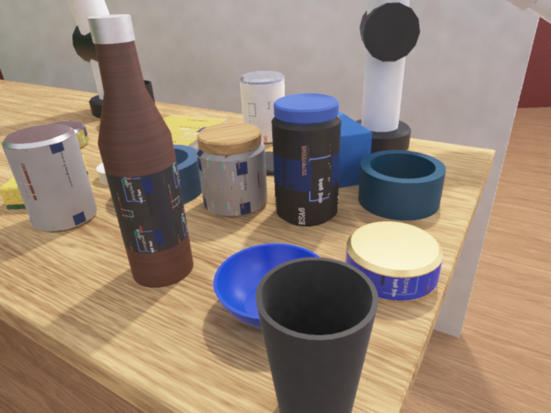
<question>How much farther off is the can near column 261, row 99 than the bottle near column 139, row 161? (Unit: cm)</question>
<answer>34.1 cm</answer>
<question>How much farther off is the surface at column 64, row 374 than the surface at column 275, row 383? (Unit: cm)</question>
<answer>80.1 cm</answer>
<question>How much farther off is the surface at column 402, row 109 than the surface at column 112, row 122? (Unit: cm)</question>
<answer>58.8 cm</answer>
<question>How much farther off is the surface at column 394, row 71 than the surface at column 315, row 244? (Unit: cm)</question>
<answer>15.5 cm</answer>
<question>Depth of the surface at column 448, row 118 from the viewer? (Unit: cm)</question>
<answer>86.4 cm</answer>
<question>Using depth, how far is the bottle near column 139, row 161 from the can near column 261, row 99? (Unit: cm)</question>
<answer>37.7 cm</answer>
